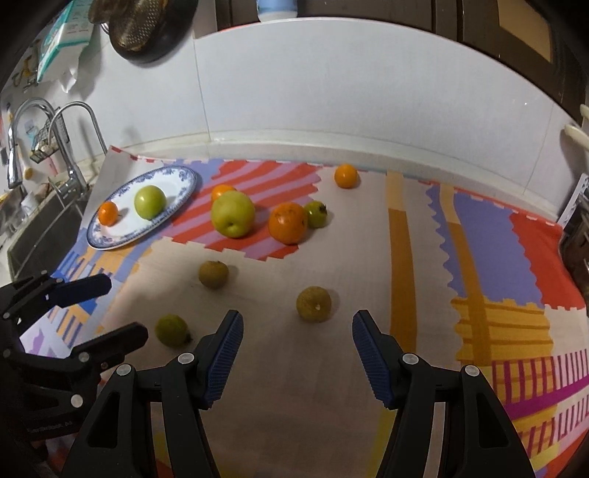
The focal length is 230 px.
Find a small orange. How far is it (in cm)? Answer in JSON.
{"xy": [108, 213], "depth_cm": 25.8}
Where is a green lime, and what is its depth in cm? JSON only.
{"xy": [172, 330], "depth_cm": 15.0}
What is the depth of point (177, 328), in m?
0.153
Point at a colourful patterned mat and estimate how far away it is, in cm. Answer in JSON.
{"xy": [478, 239], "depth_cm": 23.4}
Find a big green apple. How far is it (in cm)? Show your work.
Pixel: (232, 214)
Endpoints: (233, 189), (233, 238)
Span in the image = 238 - 189 = 49 px
Real span ≈ 5.1 cm
Depth = focal length · real span / span in the image = 230 · 5.1 / 49 = 23.9 cm
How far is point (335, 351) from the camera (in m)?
0.160
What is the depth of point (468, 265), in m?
0.207
